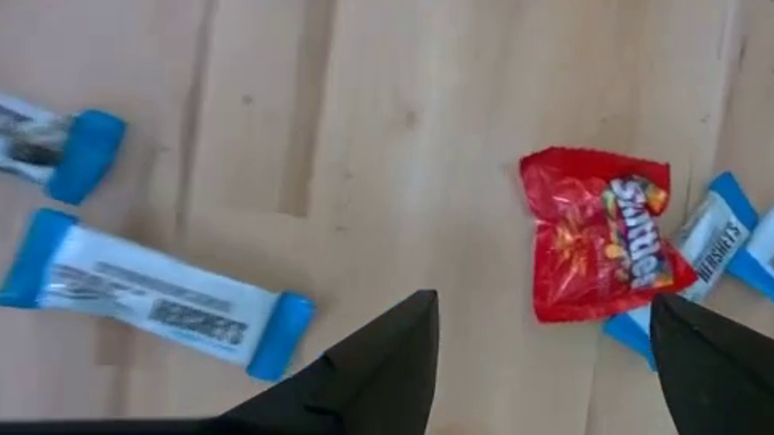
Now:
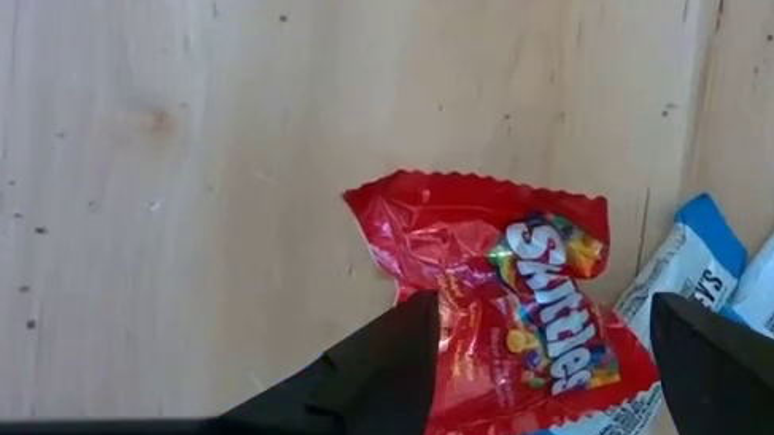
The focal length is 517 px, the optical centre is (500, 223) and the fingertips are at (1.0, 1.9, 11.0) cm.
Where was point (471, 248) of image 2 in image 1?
[590, 192]
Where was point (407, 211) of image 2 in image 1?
[552, 172]
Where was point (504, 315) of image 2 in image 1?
[605, 235]
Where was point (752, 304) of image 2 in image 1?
[760, 247]
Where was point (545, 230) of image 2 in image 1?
[633, 183]
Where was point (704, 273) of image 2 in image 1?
[728, 224]
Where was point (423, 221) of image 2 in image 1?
[562, 177]
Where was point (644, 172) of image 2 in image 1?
[689, 156]
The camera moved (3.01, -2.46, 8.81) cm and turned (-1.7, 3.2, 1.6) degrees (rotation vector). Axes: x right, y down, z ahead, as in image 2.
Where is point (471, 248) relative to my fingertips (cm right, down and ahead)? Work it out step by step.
Same point in image 1: (590, 192)
Lens distortion: small
Corrected for the turn = (590, 192) rotated by (1.7, -3.2, -1.6) degrees = (560, 175)
Parallax in x = 560 - 471 = 89 px
Pixels from centre = 560 - 500 = 60 px
Depth = (focal length * move right - pixels from centre * move ahead) / parallax = (517 * 3.01 - 60 * 8.81) / 89 = (1556.17 - 528.6) / 89 = 1027.57 / 89 = 11.5 cm
Right of the camera = (x - centre x) * depth / focal length = (471 - 500) * 11.5 / 517 = -0.6 cm
Down from the camera = (y - centre y) * depth / focal length = (248 - 223) * 11.5 / 517 = 0.6 cm
From the fingertips = (right, down, depth) - fingertips = (-0.6, 0.6, 11.5) - (1.0, 1.9, 11.0) = (-1.6, -1.3, 0.5) cm
Between the fingers? maybe
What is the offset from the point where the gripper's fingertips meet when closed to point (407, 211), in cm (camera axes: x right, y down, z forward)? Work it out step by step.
Same point in image 1: (552, 172)
Lens distortion: small
Corrected for the turn = (552, 172) rotated by (1.7, -3.2, -1.6) degrees = (521, 156)
Parallax in x = 521 - 407 = 114 px
Pixels from centre = 521 - 500 = 21 px
Depth = (focal length * move right - pixels from centre * move ahead) / parallax = (517 * 3.01 - 21 * 8.81) / 114 = (1556.17 - 185.01) / 114 = 1371.16 / 114 = 12.0 cm
Right of the camera = (x - centre x) * depth / focal length = (407 - 500) * 12.0 / 517 = -2.2 cm
Down from the camera = (y - centre y) * depth / focal length = (211 - 223) * 12.0 / 517 = -0.3 cm
From the fingertips = (right, down, depth) - fingertips = (-2.2, -0.3, 12.0) - (1.0, 1.9, 11.0) = (-3.2, -2.2, 1.0) cm
Between the fingers? no
